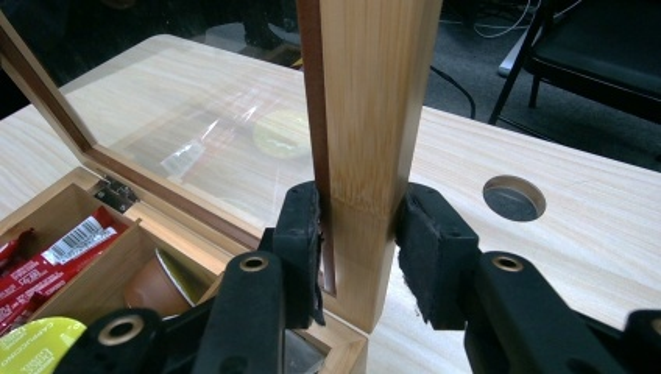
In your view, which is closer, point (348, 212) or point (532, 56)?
point (348, 212)

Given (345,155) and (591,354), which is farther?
(345,155)

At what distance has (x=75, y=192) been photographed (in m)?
0.230

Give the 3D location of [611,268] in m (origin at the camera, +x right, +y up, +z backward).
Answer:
(0.203, -0.059, -0.242)

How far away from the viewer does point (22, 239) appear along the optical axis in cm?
20.1

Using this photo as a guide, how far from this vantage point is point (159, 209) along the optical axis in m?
0.204

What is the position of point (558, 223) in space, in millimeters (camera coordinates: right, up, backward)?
(182, -29, -268)

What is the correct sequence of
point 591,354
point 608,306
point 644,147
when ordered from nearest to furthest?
point 591,354 → point 608,306 → point 644,147

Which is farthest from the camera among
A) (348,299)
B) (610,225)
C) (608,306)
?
(610,225)

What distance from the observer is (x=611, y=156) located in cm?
112.2

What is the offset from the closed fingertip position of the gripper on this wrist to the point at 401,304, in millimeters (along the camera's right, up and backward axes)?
(41, -75, -123)

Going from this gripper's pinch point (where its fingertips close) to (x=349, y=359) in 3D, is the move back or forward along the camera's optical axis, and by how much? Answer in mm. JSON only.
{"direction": "forward", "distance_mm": 35}

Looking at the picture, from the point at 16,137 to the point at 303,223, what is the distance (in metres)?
0.471

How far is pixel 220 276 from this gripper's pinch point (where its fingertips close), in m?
0.097

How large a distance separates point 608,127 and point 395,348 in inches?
55.57

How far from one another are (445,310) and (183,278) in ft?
0.551

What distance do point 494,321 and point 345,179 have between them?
0.042 metres

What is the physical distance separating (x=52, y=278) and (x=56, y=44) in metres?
0.127

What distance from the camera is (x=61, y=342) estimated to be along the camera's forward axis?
6.28 inches

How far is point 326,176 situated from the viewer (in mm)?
84

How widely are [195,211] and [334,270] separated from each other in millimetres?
106

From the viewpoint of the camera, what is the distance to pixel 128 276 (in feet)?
0.682

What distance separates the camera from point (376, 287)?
113 millimetres

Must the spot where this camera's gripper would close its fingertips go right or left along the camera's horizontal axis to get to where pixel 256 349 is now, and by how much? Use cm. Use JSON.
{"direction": "left", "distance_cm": 1.9}

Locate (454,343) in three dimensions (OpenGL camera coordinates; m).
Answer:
(0.080, -0.101, -0.216)

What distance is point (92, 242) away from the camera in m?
0.211

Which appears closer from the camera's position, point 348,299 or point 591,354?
point 591,354
